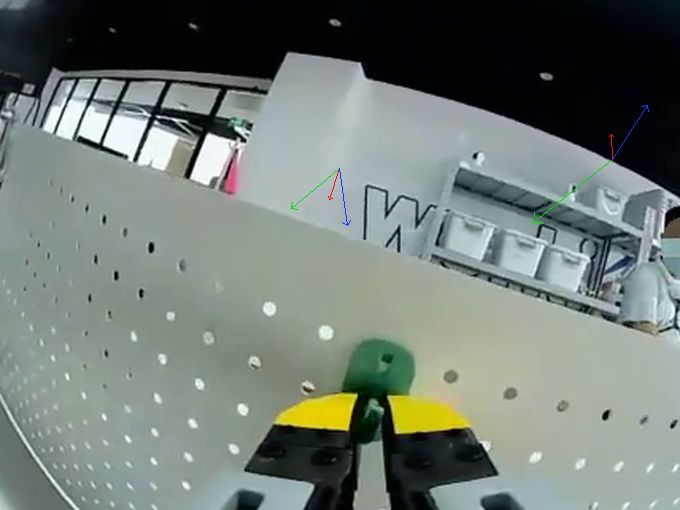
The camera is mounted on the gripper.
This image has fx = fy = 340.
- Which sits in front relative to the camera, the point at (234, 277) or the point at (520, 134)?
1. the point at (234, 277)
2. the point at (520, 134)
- 1
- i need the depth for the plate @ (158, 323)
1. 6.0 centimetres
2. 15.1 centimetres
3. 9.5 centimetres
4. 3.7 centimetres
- 2
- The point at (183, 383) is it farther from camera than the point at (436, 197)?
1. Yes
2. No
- 2
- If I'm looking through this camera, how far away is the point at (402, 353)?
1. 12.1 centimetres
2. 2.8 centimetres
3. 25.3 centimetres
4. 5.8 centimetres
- 1
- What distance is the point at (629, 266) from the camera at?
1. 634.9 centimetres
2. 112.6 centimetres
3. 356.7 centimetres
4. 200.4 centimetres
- 4
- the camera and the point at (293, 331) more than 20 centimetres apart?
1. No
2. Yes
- 1
